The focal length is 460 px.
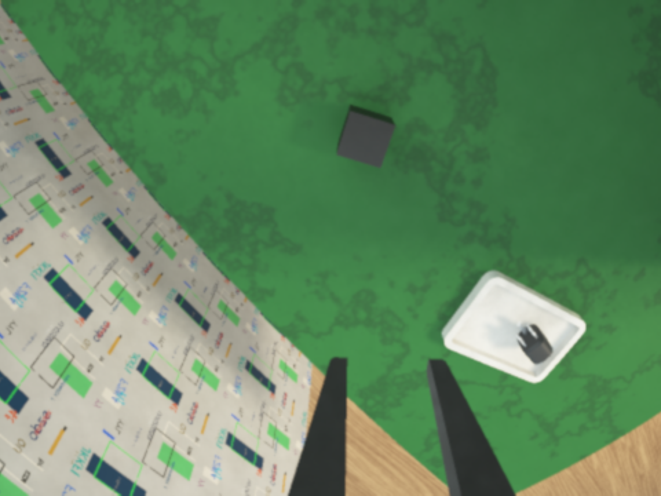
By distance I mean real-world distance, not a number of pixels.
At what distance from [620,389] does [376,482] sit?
1372 mm

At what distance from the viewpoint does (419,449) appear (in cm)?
47.6

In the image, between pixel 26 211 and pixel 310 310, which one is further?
pixel 26 211

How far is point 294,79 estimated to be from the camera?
31.0 centimetres

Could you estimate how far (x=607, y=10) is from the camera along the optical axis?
0.271 m

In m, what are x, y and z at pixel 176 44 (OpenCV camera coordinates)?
(-0.113, -0.148, 0.299)

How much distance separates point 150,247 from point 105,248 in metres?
0.127

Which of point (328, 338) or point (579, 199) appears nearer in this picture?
point (579, 199)

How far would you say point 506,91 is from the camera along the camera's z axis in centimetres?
30.6

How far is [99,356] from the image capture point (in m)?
0.614

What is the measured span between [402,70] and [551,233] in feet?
0.603

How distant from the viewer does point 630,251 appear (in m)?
0.359

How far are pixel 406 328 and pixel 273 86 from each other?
0.235 m

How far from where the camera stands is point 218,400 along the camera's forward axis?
787 mm

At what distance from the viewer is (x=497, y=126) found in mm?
318

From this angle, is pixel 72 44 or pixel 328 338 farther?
pixel 328 338

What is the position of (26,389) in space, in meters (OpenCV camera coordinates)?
(-0.387, 0.177, 0.474)
